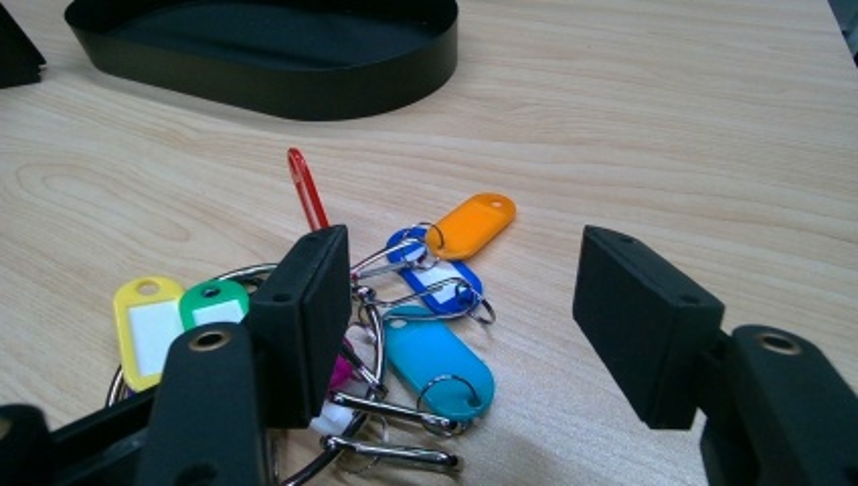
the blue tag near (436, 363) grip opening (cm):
2.1
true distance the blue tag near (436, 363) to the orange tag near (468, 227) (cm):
6.2
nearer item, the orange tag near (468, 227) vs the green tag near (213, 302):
green tag
